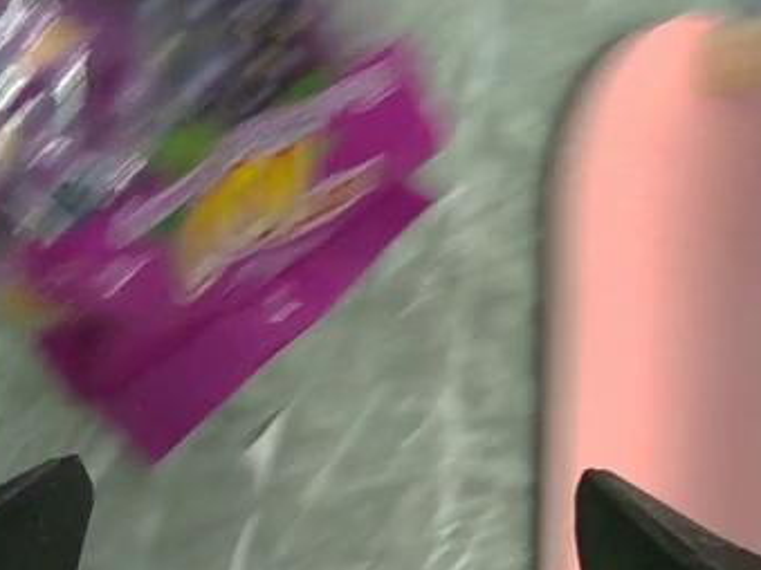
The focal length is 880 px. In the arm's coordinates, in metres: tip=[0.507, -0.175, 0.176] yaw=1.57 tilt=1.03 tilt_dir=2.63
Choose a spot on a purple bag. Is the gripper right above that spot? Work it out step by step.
Purple bag: at (88, 16)
Where the gripper would land: (36, 421)
Gap right in the picture ≈ -0.013 m, after correcting for the viewing angle (in raw pixels, the point is right of the landing spot)
Gap up in the picture ≈ 0.097 m
Picture right, in the arm's axes = (cos(yaw), sin(yaw)) = (cos(1.57), sin(1.57)) = (0.001, 1.000)
Picture up, in the arm's axes = (-sin(yaw), cos(yaw)) = (-1.000, 0.001)
Move = gap right × picture right + gap up × picture up = -0.013 × (0.001, 1.000) + 0.097 × (-1.000, 0.001) = (-0.097, -0.013) m
New position = tip + move = (0.507, -0.175) + (-0.097, -0.013) = (0.410, -0.188) m
Length of the move = √((-0.097)² + (-0.013)²) = 0.098 m
Lined up (within 0.02 m)? 0.098 ≥ 0.02, so no
